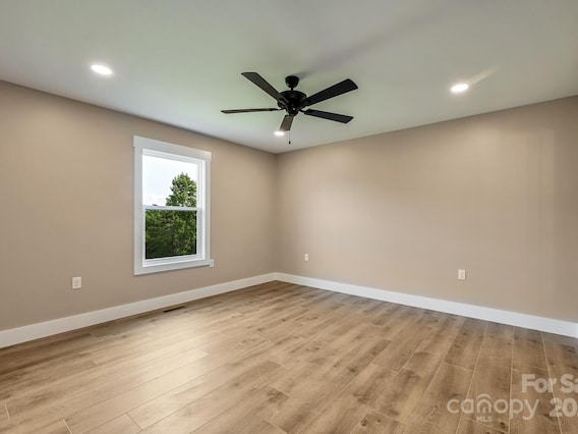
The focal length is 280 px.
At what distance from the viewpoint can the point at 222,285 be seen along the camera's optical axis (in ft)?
15.0

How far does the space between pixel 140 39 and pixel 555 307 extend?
4.63 m

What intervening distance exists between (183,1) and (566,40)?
8.71ft

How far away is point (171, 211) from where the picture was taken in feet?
13.5

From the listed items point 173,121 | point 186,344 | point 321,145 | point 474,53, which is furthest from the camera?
point 321,145

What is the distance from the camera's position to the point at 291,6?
1717 mm

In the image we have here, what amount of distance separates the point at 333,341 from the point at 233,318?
4.24 ft

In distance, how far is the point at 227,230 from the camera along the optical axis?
15.4 feet

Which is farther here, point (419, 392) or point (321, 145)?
point (321, 145)

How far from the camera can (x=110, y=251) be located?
11.2 ft

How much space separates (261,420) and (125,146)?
133 inches

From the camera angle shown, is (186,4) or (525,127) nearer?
(186,4)

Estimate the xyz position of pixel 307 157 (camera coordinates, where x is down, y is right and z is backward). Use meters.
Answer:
(-1.10, 0.35, -5.05)

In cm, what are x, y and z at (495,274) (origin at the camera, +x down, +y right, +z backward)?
(69, 247, -318)

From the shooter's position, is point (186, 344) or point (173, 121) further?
point (173, 121)

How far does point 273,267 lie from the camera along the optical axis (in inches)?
217

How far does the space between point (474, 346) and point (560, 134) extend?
7.91ft

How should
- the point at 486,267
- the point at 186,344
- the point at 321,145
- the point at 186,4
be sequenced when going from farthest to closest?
the point at 321,145
the point at 486,267
the point at 186,344
the point at 186,4

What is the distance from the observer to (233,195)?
4795mm

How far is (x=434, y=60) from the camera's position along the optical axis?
2.22 metres

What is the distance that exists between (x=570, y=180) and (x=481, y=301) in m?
1.61

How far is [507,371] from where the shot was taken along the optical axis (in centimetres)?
214

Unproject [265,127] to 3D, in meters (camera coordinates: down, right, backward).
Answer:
(-1.26, -0.33, -3.91)
